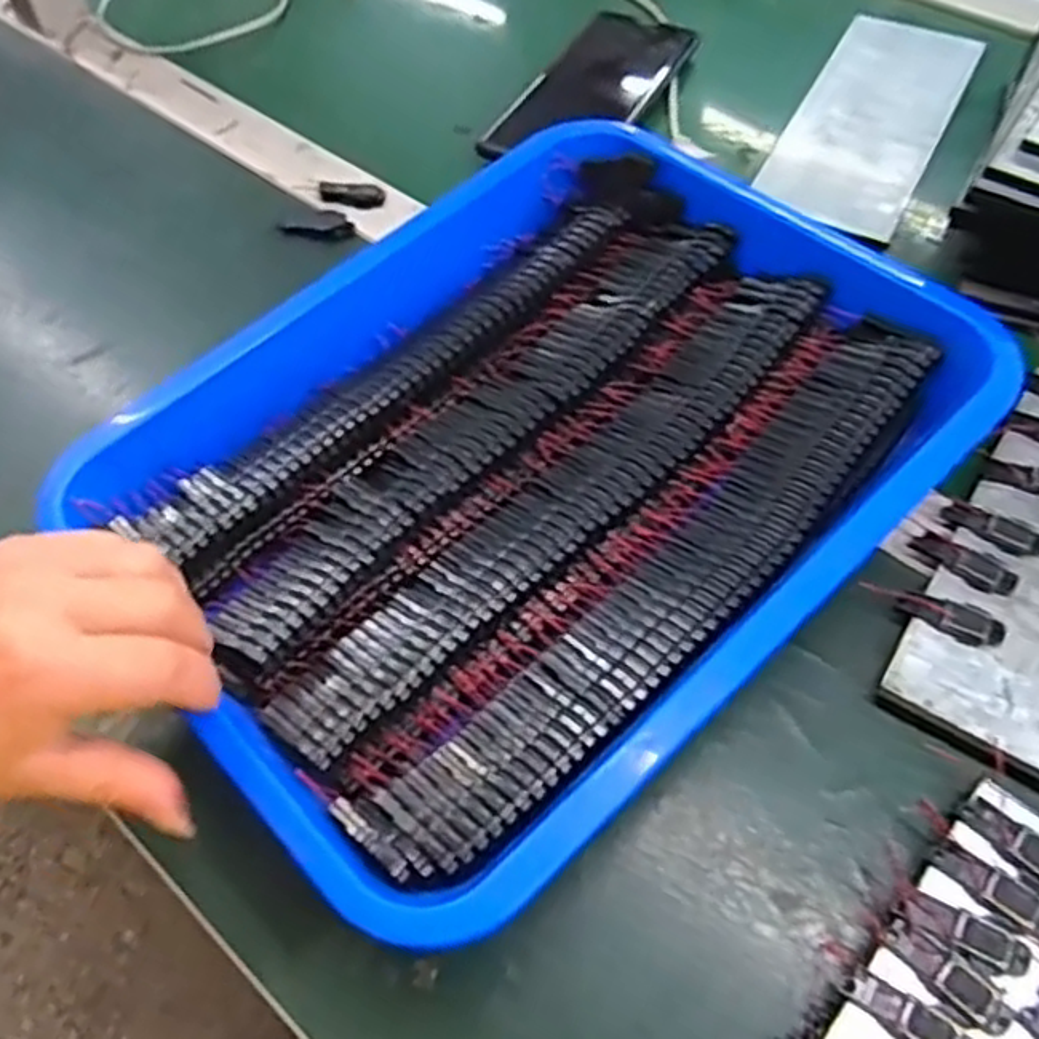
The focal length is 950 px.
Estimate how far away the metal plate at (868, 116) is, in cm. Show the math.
Edges: (914, 25), (816, 220)
Real size ≈ 12.7 cm
Size in the image = √((914 − 816)² + (220 − 25)²) = 218 px
Depth = focal length × real size ÷ size in the image = 950 × 12.7 ÷ 218 = 55.3 cm
